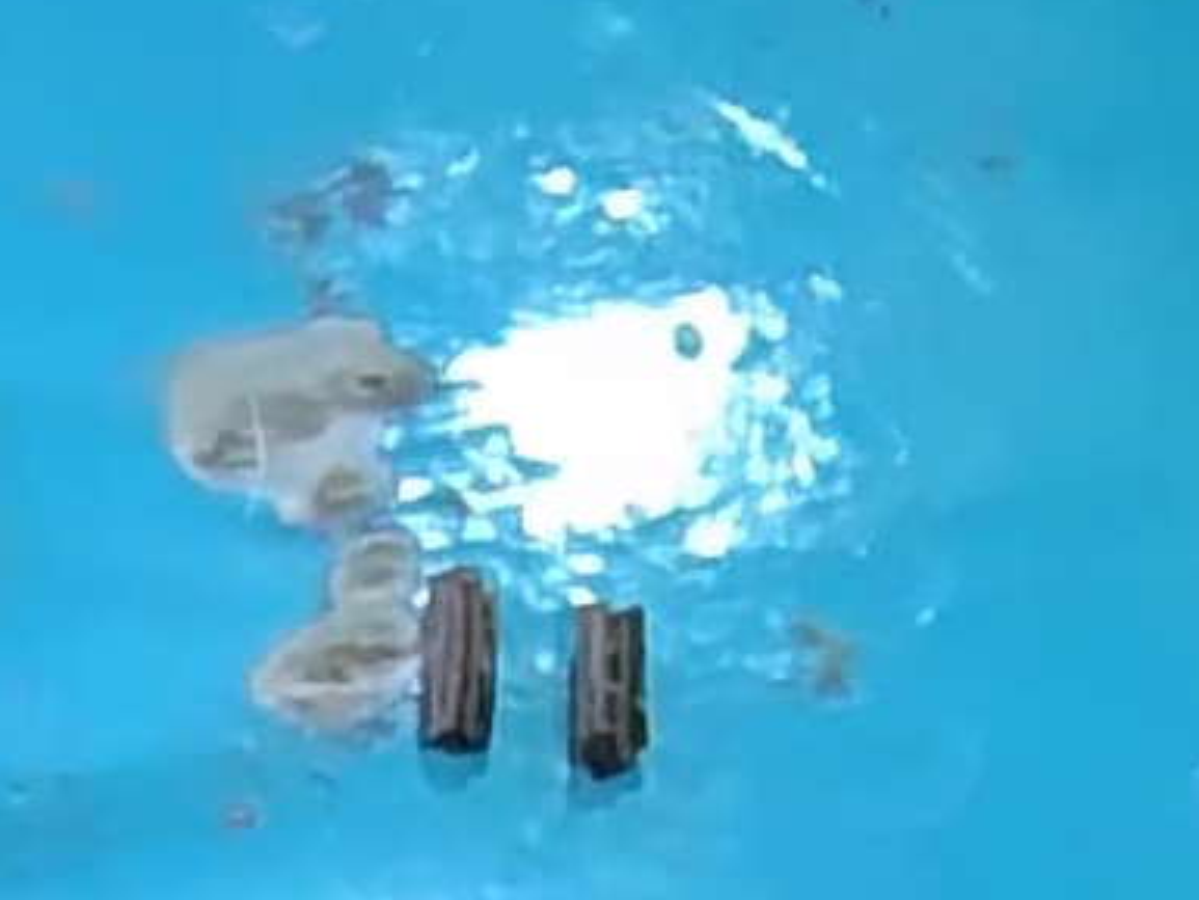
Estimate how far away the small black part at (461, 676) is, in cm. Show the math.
Endpoints: (461, 568), (455, 761)
True size ≈ 2.6 cm
Size in pixels = sqrt((461 - 455)^2 + (761 - 568)^2) = 193 px
Focal length ≈ 2360 px
Depth = focal length * true size / size in pixels = 2360 * 2.6 / 193 = 31.8 cm
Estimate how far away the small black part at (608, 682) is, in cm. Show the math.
Endpoints: (608, 601), (608, 785)
True size ≈ 2.4 cm
Size in pixels = 785 - 601 = 184 px
Depth = focal length * true size / size in pixels = 2360 * 2.4 / 184 = 30.8 cm
